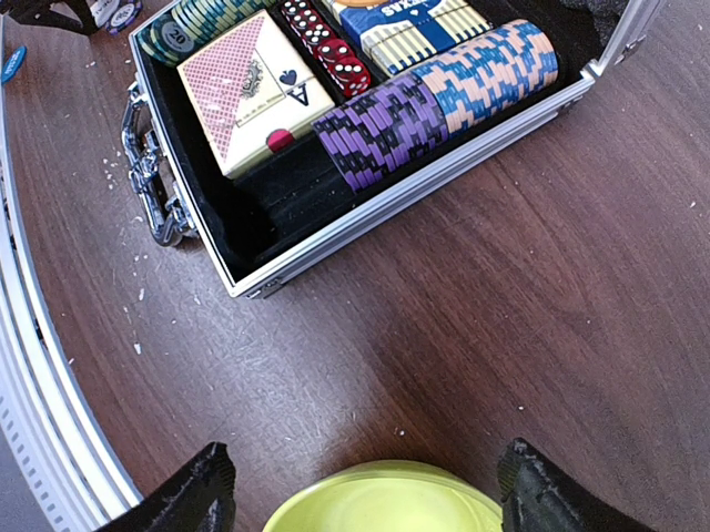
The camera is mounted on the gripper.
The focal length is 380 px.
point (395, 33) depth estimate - 17.0 cm
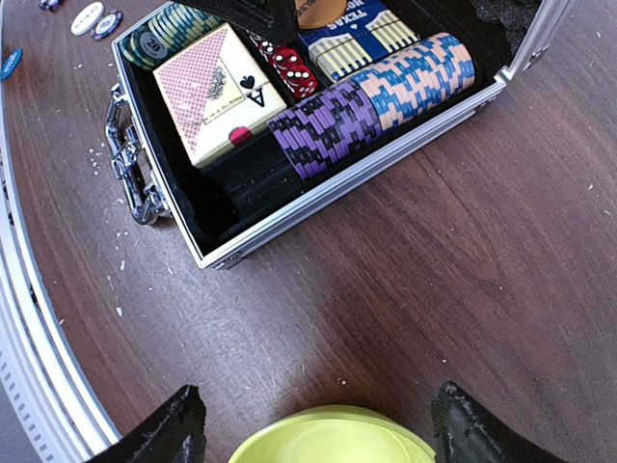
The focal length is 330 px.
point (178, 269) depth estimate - 19.8 cm
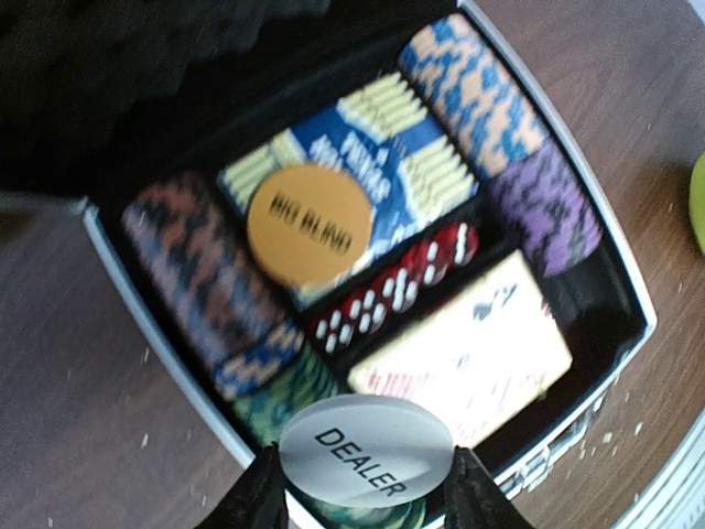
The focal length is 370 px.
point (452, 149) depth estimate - 15.1 cm
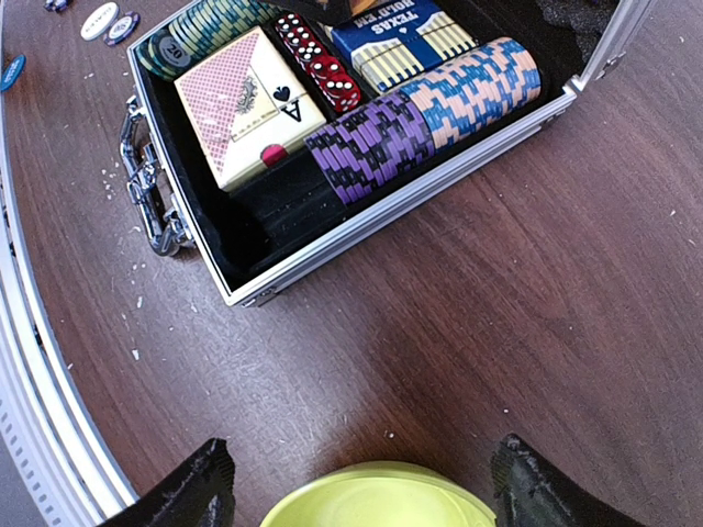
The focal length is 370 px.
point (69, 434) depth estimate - 19.7 cm
